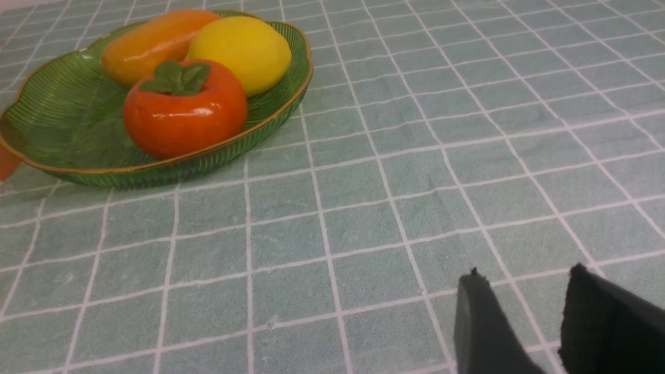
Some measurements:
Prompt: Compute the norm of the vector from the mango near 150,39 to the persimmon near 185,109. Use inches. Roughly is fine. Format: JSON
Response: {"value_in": 6}

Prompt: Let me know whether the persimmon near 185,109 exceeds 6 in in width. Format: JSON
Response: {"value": false}

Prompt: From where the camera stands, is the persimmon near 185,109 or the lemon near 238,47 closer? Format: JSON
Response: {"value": "persimmon"}

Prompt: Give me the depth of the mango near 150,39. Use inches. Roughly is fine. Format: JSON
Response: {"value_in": 16}

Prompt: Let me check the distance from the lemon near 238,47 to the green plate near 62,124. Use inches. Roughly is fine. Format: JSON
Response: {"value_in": 7}

